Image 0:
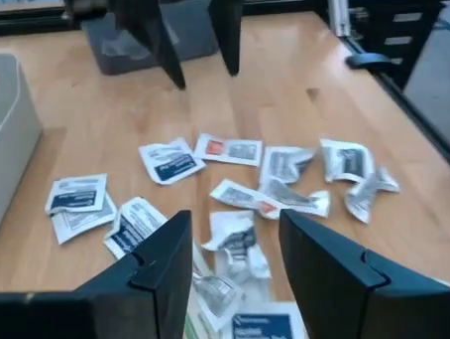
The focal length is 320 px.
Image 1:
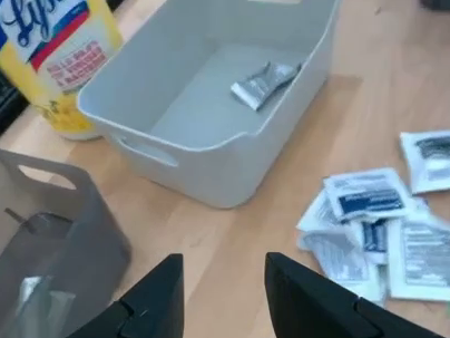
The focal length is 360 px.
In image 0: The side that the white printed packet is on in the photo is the left.
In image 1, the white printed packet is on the right.
